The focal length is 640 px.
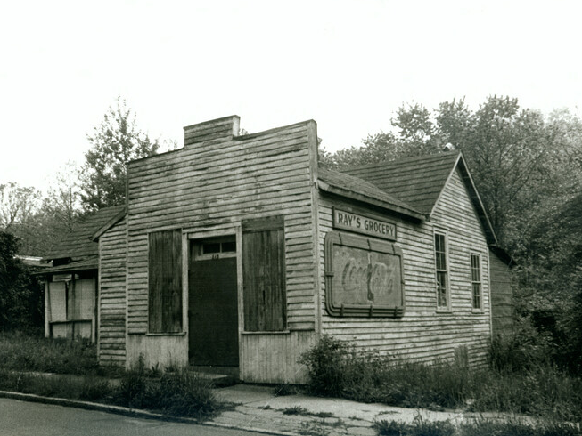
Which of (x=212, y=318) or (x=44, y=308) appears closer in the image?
(x=212, y=318)

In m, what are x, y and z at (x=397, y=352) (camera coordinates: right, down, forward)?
(2.36, 3.00, 14.37)

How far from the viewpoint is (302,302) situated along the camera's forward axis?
38.7 ft

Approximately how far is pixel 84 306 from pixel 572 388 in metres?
15.2

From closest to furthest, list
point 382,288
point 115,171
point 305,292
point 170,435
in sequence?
point 170,435, point 305,292, point 382,288, point 115,171

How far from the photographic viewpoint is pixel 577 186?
14132 millimetres

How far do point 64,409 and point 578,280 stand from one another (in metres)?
10.4

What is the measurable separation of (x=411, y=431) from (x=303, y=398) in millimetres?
3305

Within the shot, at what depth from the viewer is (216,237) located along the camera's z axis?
13242 millimetres

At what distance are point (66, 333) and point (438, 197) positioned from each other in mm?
12592

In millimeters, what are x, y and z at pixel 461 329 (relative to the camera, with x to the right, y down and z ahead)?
(4772, 3136, 18141)

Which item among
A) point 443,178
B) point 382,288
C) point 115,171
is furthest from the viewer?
point 115,171

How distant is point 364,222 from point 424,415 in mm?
5242

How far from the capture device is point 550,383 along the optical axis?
31.3 feet

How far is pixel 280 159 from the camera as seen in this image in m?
12.4

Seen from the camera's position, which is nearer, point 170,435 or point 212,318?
point 170,435

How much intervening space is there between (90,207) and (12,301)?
16.3 meters

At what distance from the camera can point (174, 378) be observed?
980 centimetres

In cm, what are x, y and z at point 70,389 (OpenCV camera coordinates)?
(-378, 294, 1099)

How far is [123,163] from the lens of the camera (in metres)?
39.3

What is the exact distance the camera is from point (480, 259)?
2011 cm

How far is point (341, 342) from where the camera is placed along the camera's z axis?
12.0 metres

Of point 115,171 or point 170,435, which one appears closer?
point 170,435
